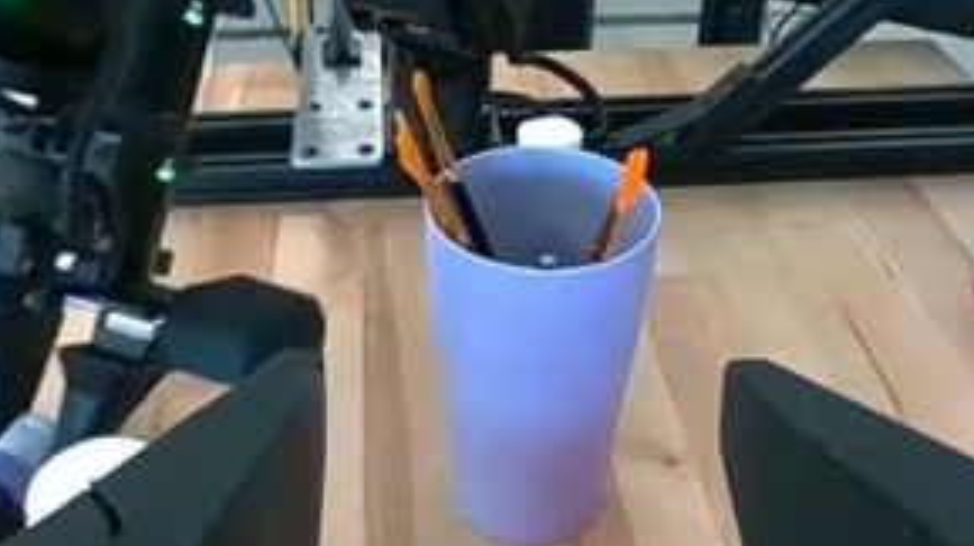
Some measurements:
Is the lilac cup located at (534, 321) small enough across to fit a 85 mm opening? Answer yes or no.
yes

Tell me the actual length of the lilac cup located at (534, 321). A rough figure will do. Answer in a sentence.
Physically, the lilac cup located at (534, 321) is about 14 cm in length.

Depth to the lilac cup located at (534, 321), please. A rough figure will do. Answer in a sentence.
Seen from the camera, the lilac cup located at (534, 321) lies at a depth of 34 cm.

